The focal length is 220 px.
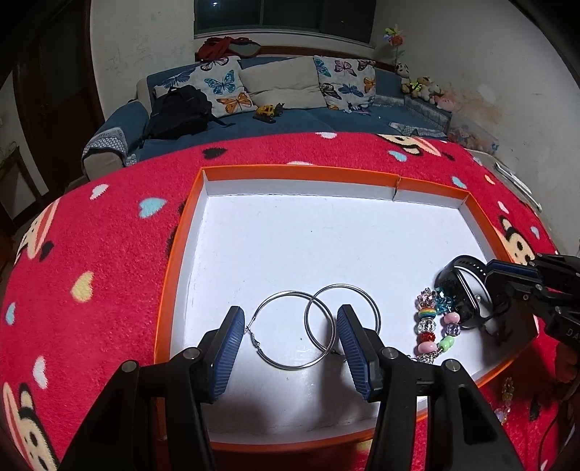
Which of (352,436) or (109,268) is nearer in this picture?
(352,436)

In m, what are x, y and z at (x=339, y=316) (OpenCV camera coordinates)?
(0.027, 0.036, 0.118)

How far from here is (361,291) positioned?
0.483 ft

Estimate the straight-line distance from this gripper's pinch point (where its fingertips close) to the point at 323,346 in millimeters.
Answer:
30

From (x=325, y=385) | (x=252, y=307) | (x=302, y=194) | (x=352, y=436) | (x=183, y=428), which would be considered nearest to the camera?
(x=183, y=428)

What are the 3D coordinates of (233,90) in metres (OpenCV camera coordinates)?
(-0.376, -1.059, 1.144)

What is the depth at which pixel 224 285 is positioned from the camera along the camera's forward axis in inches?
5.57

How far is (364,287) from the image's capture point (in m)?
0.150

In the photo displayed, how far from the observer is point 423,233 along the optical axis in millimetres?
189

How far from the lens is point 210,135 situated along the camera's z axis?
969mm

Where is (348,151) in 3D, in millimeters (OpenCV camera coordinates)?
(78, -135, 272)

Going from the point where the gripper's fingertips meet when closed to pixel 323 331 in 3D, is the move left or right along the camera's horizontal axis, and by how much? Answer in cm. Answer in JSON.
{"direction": "right", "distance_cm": 2.0}

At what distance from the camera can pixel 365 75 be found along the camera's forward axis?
4.405ft

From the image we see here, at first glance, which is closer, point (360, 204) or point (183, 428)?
point (183, 428)

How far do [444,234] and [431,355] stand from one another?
133 mm

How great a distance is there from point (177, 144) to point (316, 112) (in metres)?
0.923

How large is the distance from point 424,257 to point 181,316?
0.194m

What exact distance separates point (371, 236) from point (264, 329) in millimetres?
114

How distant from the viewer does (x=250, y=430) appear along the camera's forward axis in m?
0.091

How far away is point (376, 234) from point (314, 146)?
16.1 centimetres

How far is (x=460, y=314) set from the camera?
13.0 cm

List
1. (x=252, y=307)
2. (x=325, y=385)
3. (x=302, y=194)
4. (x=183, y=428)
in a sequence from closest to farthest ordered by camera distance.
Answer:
(x=183, y=428) → (x=325, y=385) → (x=252, y=307) → (x=302, y=194)

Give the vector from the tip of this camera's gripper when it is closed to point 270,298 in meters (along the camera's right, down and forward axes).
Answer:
(-0.013, -0.005, 0.009)

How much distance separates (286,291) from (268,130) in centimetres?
109.8

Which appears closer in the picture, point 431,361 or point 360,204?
point 431,361

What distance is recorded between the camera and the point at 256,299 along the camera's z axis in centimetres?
13.8

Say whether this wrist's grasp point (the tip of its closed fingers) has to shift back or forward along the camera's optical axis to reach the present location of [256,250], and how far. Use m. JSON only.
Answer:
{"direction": "forward", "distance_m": 0.029}
